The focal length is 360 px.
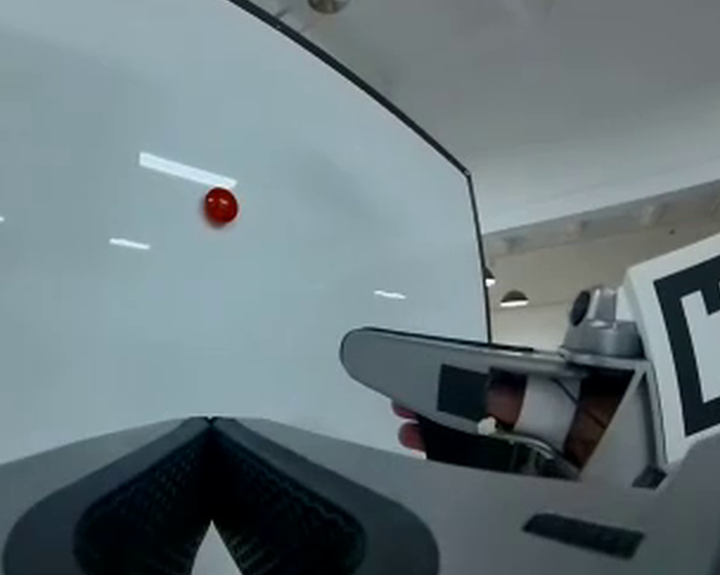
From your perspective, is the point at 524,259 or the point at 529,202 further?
the point at 524,259

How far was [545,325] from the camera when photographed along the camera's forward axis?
7.391 metres

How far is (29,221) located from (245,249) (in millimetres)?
166

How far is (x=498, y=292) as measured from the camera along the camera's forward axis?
734.5cm

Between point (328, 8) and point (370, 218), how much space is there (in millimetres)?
1512

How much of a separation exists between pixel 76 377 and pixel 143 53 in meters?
0.257

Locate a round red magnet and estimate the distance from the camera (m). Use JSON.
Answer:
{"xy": [219, 209], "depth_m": 0.259}

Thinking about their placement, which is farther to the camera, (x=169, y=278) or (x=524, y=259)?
(x=524, y=259)

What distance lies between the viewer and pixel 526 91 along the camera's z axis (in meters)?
2.617

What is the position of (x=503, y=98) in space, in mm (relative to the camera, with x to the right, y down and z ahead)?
(1201, -1409, 2693)

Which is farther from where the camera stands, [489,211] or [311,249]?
[489,211]

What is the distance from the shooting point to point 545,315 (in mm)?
7378

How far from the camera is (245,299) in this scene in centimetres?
27.5

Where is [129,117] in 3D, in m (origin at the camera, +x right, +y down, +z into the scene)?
(-0.160, -0.125, 0.202)

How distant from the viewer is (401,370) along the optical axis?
173mm

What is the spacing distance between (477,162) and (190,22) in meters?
2.839

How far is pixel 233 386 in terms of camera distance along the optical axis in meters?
0.258

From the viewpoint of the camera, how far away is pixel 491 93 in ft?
8.970
